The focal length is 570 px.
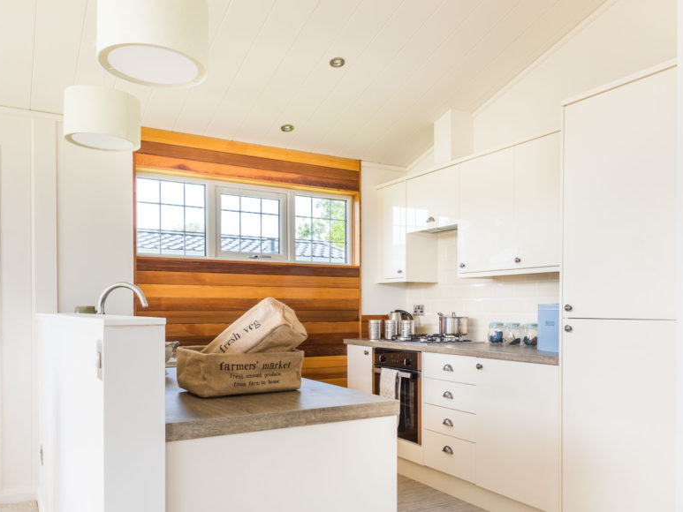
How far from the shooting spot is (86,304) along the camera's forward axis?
374 cm

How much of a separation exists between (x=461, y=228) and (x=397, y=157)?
120cm

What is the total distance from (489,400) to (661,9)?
2.36 meters

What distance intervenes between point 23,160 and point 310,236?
203 centimetres

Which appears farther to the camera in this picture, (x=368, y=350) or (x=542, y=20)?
(x=368, y=350)

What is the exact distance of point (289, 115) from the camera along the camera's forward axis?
4.04m

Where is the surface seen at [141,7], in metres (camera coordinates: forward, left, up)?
(1.47, 0.50, 0.62)

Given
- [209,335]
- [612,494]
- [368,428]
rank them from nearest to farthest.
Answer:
[368,428] < [612,494] < [209,335]

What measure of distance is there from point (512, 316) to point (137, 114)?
8.74 feet

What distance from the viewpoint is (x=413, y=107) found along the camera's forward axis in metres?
4.10

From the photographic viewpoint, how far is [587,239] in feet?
8.87

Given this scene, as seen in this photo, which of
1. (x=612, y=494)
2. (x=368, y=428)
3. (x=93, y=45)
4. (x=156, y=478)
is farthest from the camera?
(x=93, y=45)

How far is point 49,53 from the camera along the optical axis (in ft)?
10.6

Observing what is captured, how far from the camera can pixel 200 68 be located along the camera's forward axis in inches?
65.7

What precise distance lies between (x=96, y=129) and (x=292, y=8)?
4.29 ft

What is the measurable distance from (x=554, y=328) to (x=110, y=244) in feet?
9.22

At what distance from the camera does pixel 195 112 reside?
3.89m

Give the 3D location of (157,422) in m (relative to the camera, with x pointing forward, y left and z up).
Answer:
(1.28, 0.40, -0.36)

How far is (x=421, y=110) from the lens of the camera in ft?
13.6

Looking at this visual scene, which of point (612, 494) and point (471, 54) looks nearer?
point (612, 494)

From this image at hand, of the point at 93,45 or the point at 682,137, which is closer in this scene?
the point at 682,137

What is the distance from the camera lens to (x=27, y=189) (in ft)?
12.0

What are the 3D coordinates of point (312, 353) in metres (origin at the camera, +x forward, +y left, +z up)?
(4.54, 0.22, -0.77)
